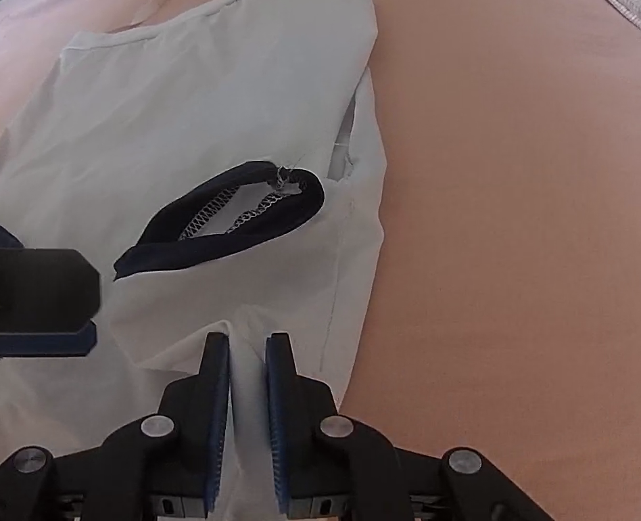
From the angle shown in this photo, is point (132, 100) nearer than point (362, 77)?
No

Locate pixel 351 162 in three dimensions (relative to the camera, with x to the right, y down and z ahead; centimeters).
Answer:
(1.6, -4.7, 19.8)

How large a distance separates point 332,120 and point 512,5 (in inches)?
10.85

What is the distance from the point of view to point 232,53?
0.292m

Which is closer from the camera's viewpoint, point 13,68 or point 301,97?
point 301,97

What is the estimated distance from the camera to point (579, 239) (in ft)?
0.598

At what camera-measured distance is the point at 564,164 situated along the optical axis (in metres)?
0.210

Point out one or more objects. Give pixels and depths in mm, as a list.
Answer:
- pink bed sheet (556,239): 185 mm
- T-shirt (184,144): 233 mm

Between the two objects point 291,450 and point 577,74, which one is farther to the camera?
point 577,74

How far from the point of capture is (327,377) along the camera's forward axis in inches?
6.03

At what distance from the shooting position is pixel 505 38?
0.287m

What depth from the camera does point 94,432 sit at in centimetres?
15.4

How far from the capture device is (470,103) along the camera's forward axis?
0.249 metres

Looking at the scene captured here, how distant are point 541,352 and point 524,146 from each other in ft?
0.412

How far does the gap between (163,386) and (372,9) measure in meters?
0.306

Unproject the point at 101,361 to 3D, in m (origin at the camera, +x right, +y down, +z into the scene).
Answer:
(-0.100, 0.049, 0.171)

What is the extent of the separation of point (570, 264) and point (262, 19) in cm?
29.7

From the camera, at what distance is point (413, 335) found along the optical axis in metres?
0.171
